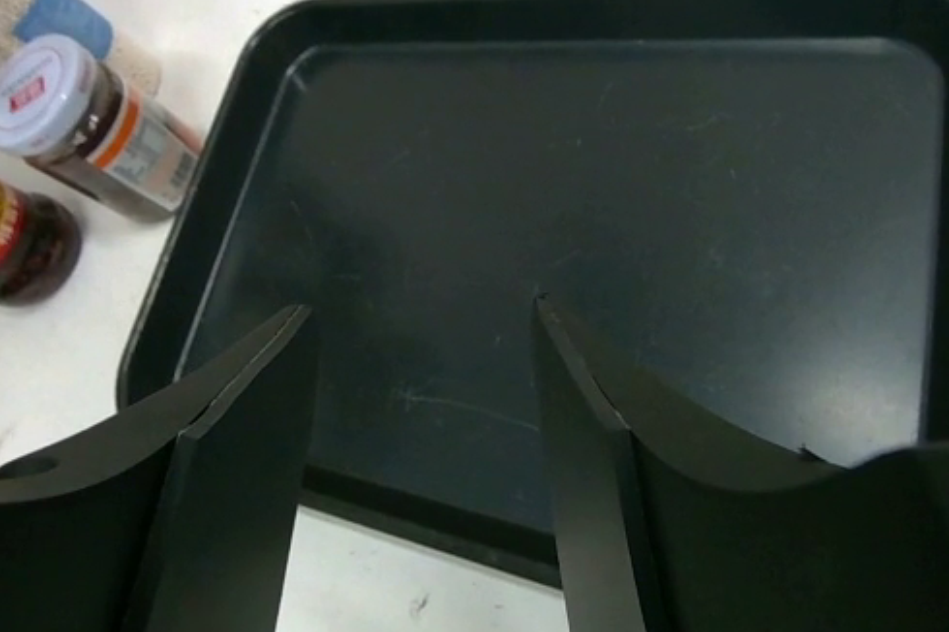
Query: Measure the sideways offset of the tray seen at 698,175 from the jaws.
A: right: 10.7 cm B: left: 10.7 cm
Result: A
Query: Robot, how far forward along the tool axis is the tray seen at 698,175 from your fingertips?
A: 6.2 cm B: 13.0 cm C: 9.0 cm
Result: B
